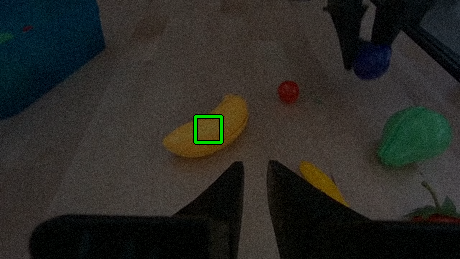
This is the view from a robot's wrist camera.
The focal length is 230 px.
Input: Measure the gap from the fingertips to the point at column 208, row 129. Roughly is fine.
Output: The point at column 208, row 129 sits 10 centimeters from the gripper's fingertips.
